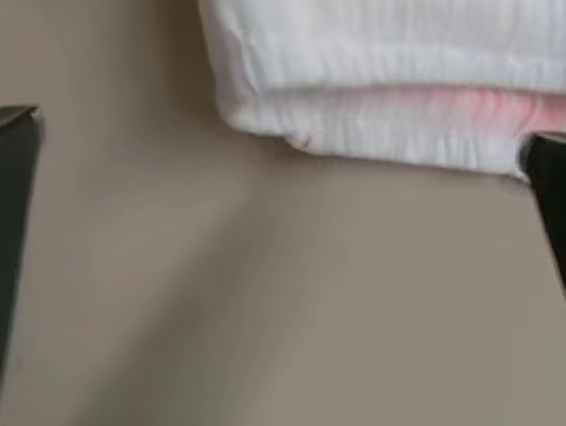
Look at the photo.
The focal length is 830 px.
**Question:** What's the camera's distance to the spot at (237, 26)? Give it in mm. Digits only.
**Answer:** 105

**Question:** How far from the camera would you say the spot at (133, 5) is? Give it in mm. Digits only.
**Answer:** 120

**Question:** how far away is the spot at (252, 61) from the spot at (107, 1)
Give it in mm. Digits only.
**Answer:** 26

